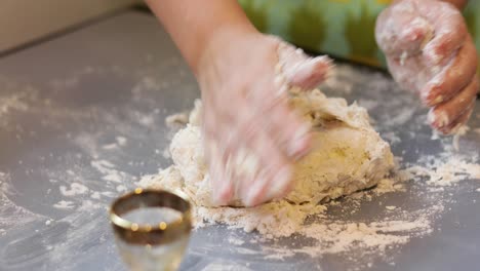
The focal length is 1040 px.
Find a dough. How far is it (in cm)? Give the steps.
Location: (315, 171)
Edge pixels: (145, 182), (389, 147)
Size in pixels = sqrt((389 - 145)**2 + (182 - 147)**2) = 246 px
Real size ~ 23.0 cm
Depth = focal length * real size / size in pixels = 1040 * 23.0 / 246 = 97.2 cm
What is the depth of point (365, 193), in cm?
98.2
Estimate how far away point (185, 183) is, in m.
0.971
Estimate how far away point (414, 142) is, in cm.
107.7
